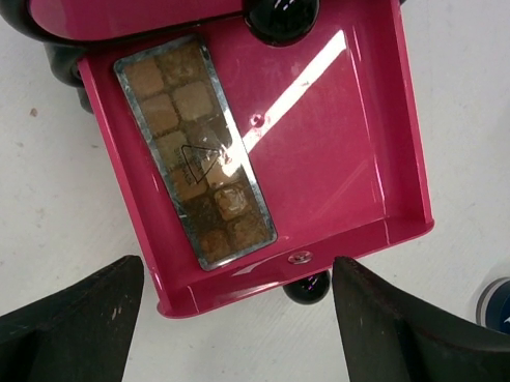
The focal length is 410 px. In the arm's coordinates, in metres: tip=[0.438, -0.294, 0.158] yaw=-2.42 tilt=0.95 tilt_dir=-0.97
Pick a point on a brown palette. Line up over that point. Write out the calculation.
Brown palette: pixel (169, 81)
Spot straight below the gripper: (216, 256)
Error right in the image ≈ -0.028 m
Error up in the image ≈ 0.095 m
Image right, in the arm's axes = (cos(yaw), sin(yaw)) = (cos(-2.42), sin(-2.42)) = (-0.751, -0.661)
Image up, in the arm's axes = (-sin(yaw), cos(yaw)) = (0.661, -0.751)
Move = error right × image right + error up × image up = -0.028 × (-0.751, -0.661) + 0.095 × (0.661, -0.751) = (0.084, -0.053) m
Goal = tip + move = (0.438, -0.294) + (0.084, -0.053) = (0.522, -0.347) m
Length of the move = √(0.084² + (-0.053)²) = 0.099 m
Lined up before moving (within 0.02 m)? 0.099 ≥ 0.02, so no
